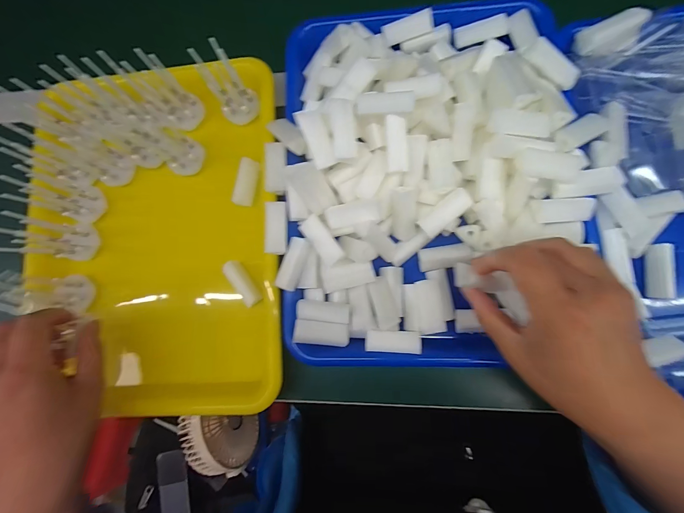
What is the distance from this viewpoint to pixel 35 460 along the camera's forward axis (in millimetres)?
208

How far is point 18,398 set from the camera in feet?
0.656

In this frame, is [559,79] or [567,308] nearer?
[567,308]

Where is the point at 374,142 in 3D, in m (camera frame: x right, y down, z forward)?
(0.029, -0.101, 0.275)

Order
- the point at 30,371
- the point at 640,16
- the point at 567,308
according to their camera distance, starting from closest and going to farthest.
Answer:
1. the point at 567,308
2. the point at 30,371
3. the point at 640,16

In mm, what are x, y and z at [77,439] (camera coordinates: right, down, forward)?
(-195, 135, 229)

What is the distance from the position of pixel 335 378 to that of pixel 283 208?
0.189m

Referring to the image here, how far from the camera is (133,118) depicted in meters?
0.321

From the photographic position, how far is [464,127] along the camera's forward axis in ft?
0.860

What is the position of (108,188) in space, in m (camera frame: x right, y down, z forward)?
(-0.242, -0.071, 0.323)

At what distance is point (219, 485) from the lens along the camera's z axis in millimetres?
579

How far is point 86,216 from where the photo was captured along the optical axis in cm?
31.6

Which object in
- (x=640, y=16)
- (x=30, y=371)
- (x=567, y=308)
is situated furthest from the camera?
(x=640, y=16)

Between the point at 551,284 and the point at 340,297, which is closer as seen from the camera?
the point at 551,284

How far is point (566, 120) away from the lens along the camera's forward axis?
239 mm

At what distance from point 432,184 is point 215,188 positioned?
272 millimetres

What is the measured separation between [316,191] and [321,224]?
3.0 cm

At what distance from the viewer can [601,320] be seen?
0.551ft

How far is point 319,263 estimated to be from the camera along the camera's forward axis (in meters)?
0.280

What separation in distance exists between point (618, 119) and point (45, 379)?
0.472m

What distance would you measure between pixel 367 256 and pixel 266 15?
40.4 centimetres

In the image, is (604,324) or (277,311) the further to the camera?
(277,311)

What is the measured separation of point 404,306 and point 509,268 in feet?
0.377
